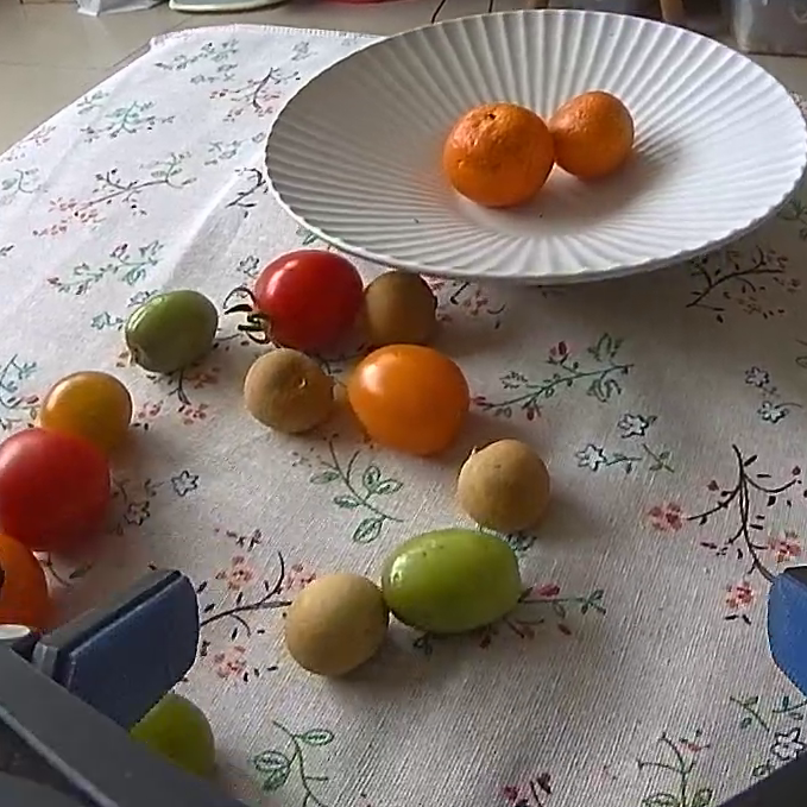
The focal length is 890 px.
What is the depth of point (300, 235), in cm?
34.8
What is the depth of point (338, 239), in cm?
28.3
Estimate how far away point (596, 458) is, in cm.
26.2
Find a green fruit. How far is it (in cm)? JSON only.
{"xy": [452, 580], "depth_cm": 21.2}
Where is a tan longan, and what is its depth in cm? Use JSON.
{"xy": [336, 624], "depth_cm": 20.8}
